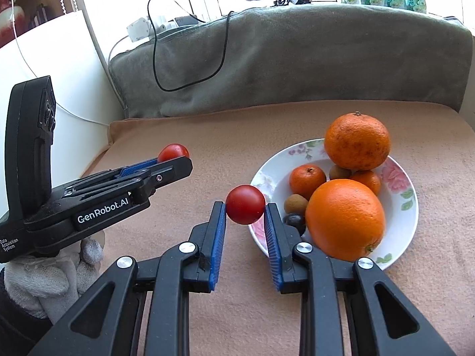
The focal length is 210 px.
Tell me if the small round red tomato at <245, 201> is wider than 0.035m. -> Nope
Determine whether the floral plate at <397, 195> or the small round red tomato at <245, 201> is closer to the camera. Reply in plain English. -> The small round red tomato is nearer.
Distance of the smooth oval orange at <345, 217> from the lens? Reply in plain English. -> About 0.127m from the camera.
